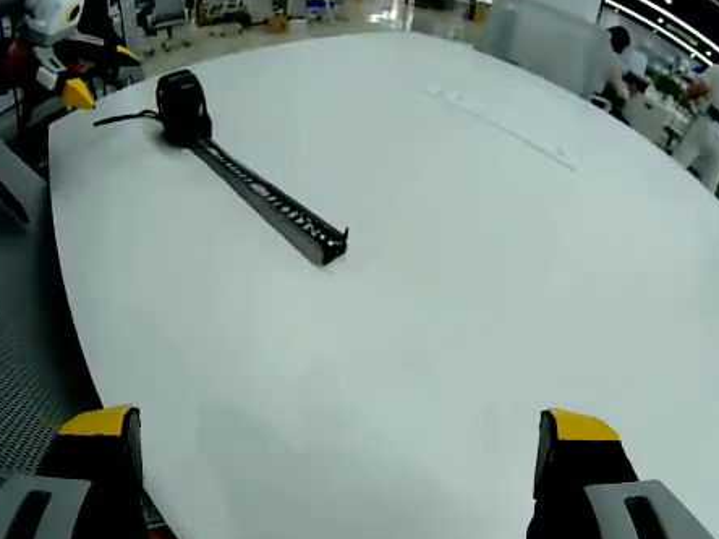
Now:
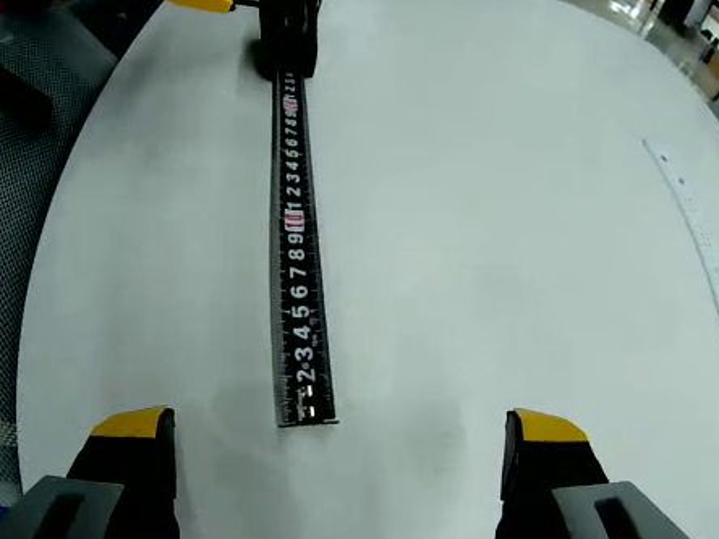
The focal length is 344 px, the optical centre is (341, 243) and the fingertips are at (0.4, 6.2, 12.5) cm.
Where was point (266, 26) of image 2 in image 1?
[170, 114]
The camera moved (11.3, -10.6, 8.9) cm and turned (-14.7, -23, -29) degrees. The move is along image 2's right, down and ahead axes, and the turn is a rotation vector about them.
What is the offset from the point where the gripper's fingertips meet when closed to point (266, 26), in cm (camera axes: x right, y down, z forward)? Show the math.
Same point in image 1: (170, 114)
Lens distortion: noticeable, but triangulation still works here
Without the rotation = (170, 114) rotated by (14.7, 23, 29) degrees = (413, -24)
Parallax in x = 413 − 266 = 147 px
Pixels from centre = 413 − 341 = 72 px
Depth = (focal length × move right − pixels from centre × move ahead) / parallax = (344 × 11.3 − 72 × 8.9) / 147 = (3887.2 − 640.8) / 147 = 3246.4 / 147 = 22.1 cm
Right of the camera ≈ -5.8 cm
Down from the camera ≈ -16.7 cm
Offset = (right, down, depth) − fingertips = (-5.8, -16.7, 22.1) − (0.4, 6.2, 12.5) = (-6.2, -22.9, 9.6) cm
Is that point where the fingertips would close? no
